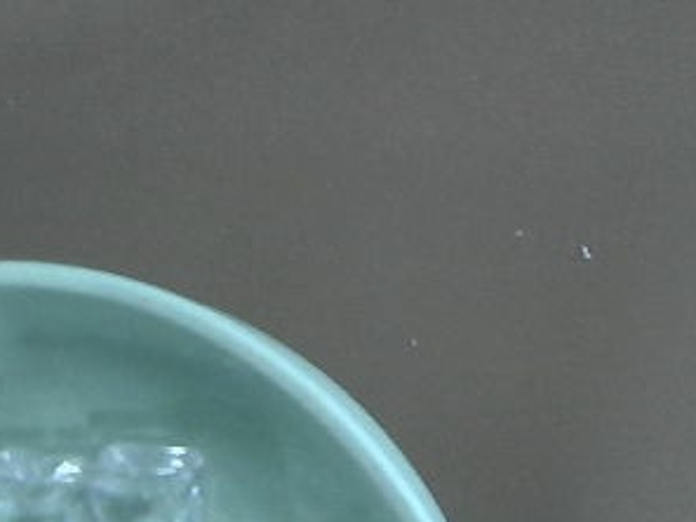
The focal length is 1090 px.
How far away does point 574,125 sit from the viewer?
213 millimetres

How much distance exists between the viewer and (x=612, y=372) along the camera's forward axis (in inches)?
8.69

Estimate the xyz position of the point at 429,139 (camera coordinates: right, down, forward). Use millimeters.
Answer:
(16, -24, 216)

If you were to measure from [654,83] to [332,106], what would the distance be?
64 millimetres

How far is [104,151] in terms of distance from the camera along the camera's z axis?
0.223 m

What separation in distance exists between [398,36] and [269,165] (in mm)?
37

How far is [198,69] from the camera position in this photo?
21.8 cm

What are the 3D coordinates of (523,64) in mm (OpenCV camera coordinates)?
(35, -39, 212)

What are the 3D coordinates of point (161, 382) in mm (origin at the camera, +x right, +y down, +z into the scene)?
(-33, 21, 200)

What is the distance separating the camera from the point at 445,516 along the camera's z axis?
0.228m

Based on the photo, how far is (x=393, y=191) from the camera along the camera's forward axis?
219 millimetres

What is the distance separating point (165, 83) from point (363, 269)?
55 millimetres

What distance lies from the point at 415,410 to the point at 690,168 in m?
0.074

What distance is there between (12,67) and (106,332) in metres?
0.063

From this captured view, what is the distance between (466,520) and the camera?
228 millimetres

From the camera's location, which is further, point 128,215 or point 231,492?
point 128,215

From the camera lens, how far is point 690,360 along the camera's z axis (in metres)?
0.219

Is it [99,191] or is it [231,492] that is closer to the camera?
[231,492]

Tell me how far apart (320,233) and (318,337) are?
0.021 meters

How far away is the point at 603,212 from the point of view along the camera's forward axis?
215 mm
